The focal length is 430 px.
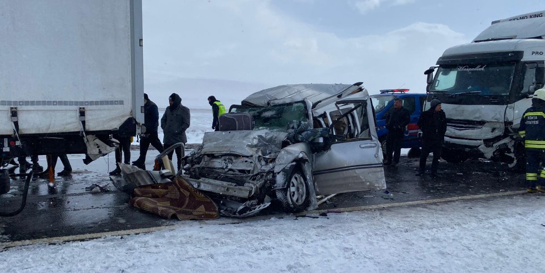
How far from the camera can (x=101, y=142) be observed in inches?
230

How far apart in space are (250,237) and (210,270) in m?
0.98

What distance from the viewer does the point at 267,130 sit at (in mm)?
6270

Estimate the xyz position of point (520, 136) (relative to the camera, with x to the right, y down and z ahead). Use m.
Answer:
(5.28, 0.00, 9.07)

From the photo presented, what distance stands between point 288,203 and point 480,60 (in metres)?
6.95

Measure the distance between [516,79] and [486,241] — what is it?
5.92m

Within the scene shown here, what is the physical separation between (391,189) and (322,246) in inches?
156

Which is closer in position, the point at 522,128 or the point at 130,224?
the point at 130,224

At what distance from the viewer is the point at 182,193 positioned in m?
5.82

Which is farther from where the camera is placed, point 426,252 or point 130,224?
point 130,224

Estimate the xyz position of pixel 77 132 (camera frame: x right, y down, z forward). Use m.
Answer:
(-2.53, -0.05, 5.51)

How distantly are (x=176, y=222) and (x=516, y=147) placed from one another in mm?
7855

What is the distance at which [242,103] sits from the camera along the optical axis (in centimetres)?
766

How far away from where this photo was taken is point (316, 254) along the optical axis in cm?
423

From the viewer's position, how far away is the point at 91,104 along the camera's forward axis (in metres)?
5.56

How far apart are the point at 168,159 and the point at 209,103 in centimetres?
479

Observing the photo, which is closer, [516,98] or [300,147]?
[300,147]

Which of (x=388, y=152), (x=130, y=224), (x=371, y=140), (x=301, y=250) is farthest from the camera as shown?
(x=388, y=152)

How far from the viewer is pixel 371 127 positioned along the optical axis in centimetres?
696

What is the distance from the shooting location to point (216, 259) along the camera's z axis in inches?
159

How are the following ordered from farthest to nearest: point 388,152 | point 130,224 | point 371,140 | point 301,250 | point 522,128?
1. point 388,152
2. point 522,128
3. point 371,140
4. point 130,224
5. point 301,250

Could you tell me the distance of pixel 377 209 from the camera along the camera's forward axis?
6266mm

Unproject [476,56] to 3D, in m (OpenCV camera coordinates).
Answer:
(4.83, -1.89, 10.05)
